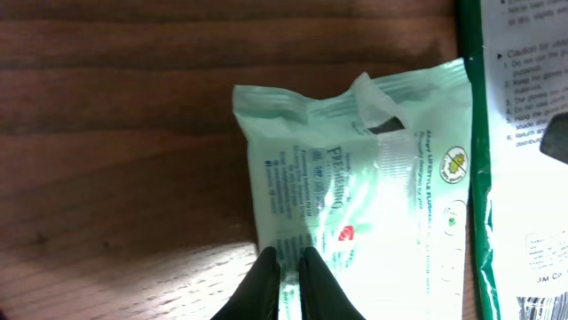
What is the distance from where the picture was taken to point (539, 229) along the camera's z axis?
127 mm

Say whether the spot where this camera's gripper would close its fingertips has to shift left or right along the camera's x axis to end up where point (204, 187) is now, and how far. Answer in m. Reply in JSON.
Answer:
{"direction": "left", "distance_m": 0.026}

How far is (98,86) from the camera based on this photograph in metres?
0.081

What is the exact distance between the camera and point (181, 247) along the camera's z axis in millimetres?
97

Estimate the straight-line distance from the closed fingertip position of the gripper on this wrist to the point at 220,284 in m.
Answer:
0.027

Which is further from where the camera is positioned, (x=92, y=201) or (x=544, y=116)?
(x=544, y=116)

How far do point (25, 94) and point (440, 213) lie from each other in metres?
0.131

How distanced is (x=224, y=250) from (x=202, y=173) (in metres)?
0.029

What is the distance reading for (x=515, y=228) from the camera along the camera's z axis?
0.125 m

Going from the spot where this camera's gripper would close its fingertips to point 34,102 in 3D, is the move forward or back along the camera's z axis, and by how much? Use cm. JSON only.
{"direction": "back", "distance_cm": 1.8}

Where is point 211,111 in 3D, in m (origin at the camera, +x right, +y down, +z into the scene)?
(-0.024, -0.015, 0.091)

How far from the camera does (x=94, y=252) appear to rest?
0.090 m

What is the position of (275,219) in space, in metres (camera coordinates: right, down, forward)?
(-0.003, 0.018, 0.087)

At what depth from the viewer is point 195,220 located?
3.81 inches

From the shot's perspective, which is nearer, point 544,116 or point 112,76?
point 112,76

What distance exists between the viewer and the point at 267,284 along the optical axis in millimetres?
70

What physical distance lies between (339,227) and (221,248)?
42 mm

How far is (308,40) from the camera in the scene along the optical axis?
9.5 centimetres

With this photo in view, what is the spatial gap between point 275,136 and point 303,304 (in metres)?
0.049

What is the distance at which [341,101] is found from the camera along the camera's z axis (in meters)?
0.091

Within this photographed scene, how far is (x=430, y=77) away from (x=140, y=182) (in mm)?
102

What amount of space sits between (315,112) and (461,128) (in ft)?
0.167

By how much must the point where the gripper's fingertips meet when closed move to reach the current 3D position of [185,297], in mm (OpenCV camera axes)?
(-34, 15, 6)

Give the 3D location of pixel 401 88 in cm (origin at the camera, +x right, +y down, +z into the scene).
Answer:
(3.8, -2.4, 9.5)
